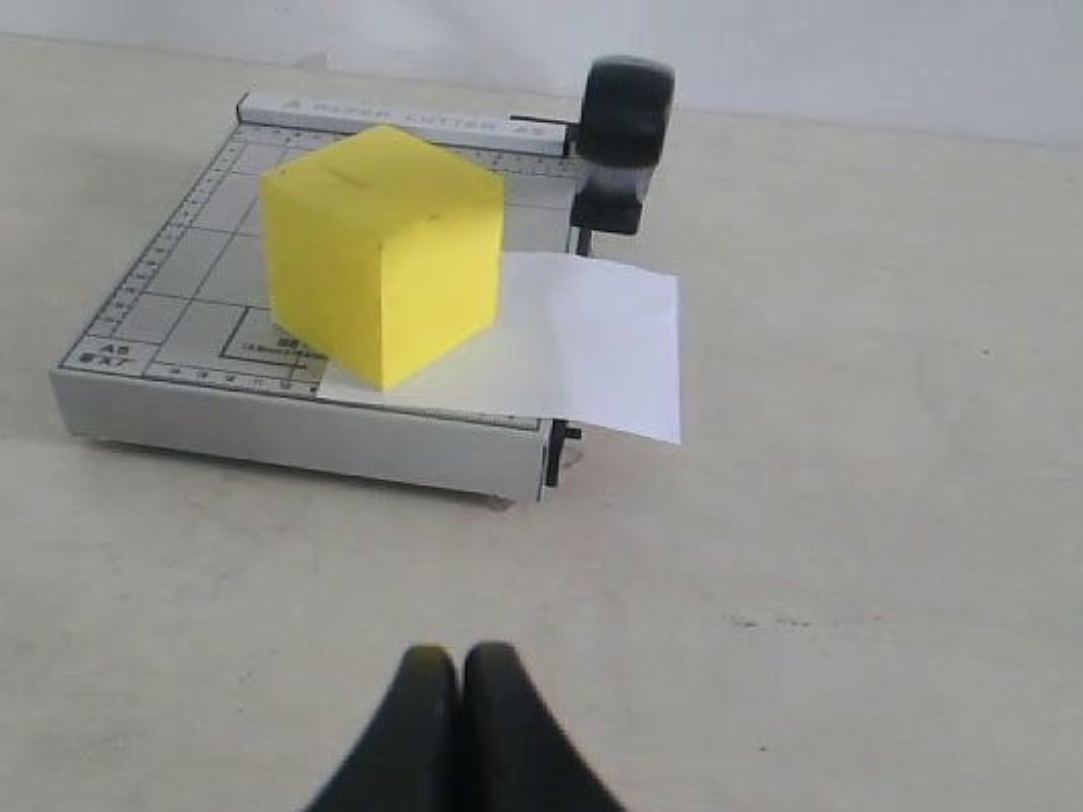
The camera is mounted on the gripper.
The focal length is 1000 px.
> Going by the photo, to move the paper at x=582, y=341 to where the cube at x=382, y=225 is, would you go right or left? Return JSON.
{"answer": "left"}
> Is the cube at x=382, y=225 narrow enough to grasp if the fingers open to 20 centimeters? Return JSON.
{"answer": true}
